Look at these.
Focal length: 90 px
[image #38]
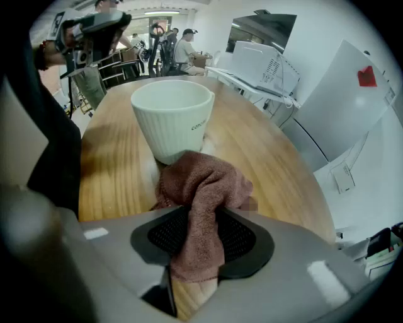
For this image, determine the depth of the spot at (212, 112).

24.3 centimeters

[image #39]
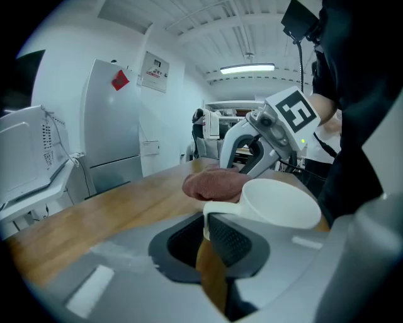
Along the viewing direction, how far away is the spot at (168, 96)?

132.0 centimeters

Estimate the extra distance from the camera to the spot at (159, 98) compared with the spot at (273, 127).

108.8 centimeters

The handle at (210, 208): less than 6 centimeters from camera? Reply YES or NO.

NO

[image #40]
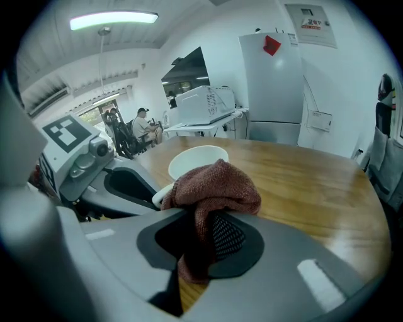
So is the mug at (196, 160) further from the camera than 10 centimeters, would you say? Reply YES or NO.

YES

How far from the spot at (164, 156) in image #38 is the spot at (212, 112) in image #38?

18.9 centimeters

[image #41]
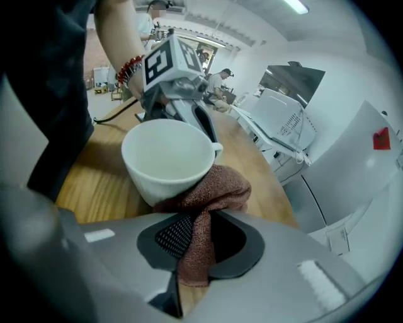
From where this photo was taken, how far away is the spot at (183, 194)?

9.5 centimeters

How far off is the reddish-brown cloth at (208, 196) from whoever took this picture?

9.6 centimeters

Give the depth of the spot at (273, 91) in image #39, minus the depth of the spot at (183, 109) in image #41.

188.2 centimeters

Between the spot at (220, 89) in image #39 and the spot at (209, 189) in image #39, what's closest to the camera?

the spot at (209, 189) in image #39

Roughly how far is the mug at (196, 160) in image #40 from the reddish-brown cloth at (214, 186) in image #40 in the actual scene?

8.3 centimeters

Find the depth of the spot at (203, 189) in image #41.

9.6 centimeters

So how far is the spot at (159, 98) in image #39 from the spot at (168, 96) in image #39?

18.0 centimeters

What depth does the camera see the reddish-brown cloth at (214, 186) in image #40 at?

8.9 centimeters

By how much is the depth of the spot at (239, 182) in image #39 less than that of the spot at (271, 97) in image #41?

33.3 centimeters

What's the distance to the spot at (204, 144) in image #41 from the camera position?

10.5 centimeters

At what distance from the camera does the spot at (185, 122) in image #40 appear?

75.2 centimeters

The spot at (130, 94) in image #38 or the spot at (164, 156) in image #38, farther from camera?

the spot at (130, 94) in image #38

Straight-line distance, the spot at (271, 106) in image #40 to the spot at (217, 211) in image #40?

100.2 centimeters

